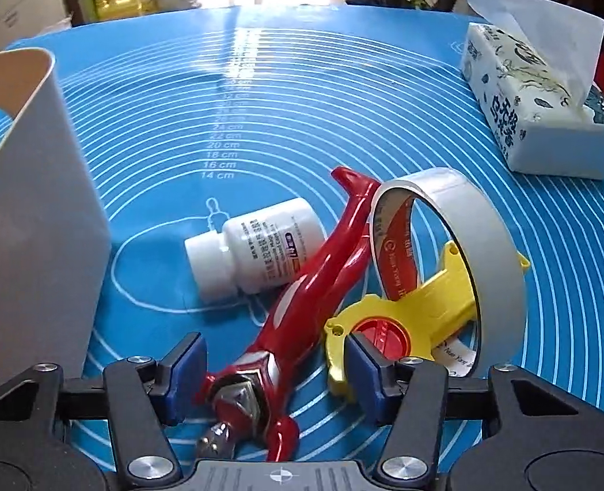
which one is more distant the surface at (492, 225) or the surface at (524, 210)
surface at (524, 210)

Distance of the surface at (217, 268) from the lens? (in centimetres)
18.7

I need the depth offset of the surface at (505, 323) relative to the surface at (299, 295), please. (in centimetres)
-4.3

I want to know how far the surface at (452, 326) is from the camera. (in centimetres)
17.4

